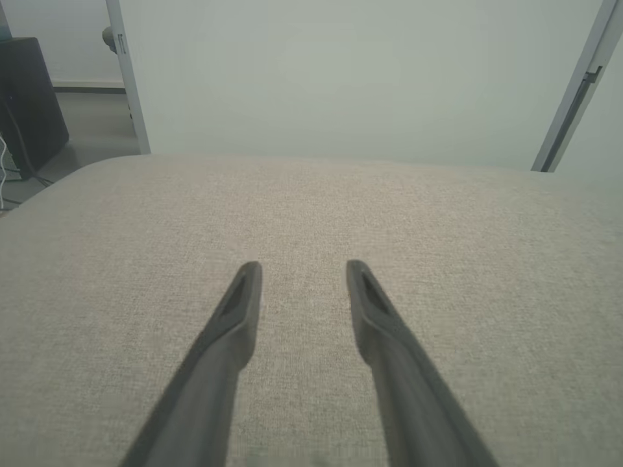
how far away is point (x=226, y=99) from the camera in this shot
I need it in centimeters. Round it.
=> 67 centimeters
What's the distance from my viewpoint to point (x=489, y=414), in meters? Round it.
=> 0.18 meters
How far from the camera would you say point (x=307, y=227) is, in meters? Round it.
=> 0.30 meters
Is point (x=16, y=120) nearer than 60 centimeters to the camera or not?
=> No
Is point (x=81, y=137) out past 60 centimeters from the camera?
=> Yes
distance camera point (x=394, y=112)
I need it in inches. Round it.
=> 27 inches
